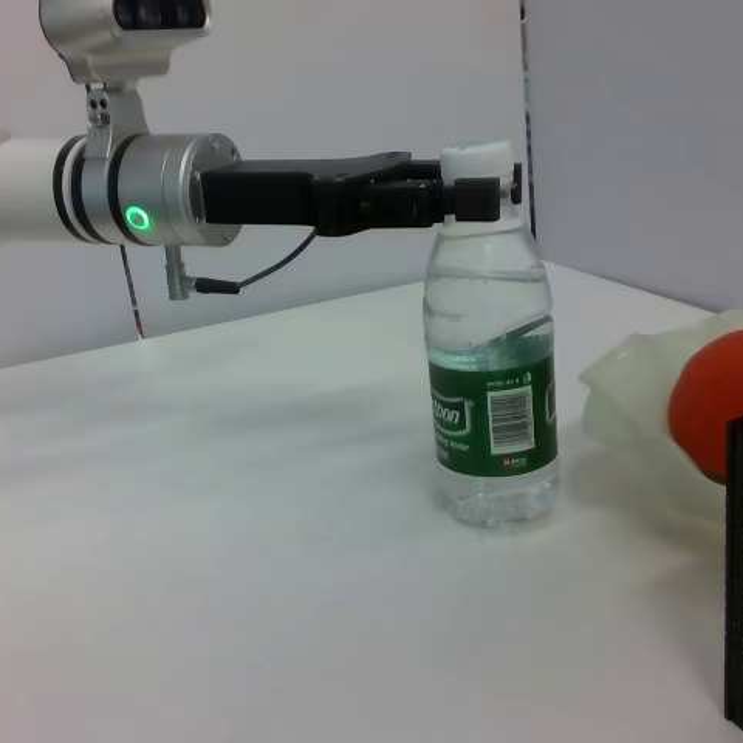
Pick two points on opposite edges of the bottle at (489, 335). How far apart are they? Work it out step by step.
Physical size ≈ 18.3 cm
Endpoints: (477, 145), (501, 525)
Size in pixels = sqrt((501 - 477)^2 + (525 - 145)^2) = 381 px
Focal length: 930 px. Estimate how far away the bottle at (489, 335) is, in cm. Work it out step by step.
Depth = focal length * physical size / size in pixels = 930 * 18.3 / 381 = 44.7 cm
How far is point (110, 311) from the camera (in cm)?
85.4
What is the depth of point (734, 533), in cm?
28.6
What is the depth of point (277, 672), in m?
0.374
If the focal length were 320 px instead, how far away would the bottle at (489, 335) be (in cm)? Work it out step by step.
Depth = focal length * physical size / size in pixels = 320 * 18.3 / 381 = 15.4 cm
